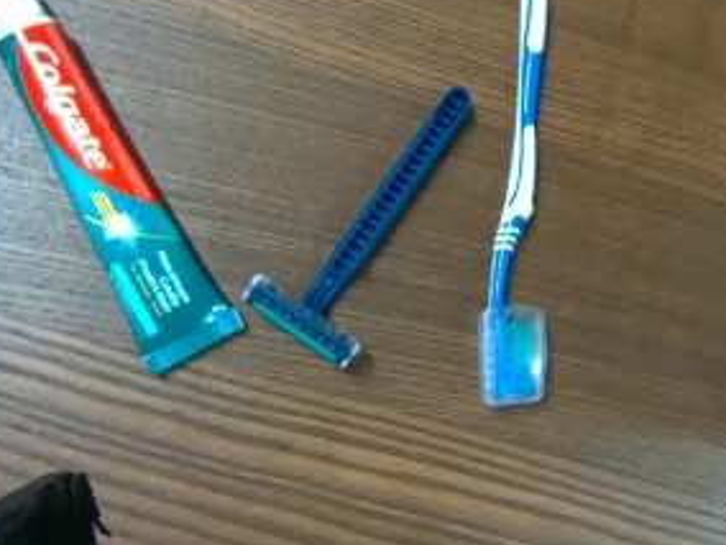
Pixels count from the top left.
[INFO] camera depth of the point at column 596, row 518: 31.3 cm
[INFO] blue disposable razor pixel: column 364, row 234
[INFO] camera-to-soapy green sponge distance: not in this picture
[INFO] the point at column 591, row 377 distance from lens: 31.8 cm
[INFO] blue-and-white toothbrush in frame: YES
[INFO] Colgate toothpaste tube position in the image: column 106, row 167
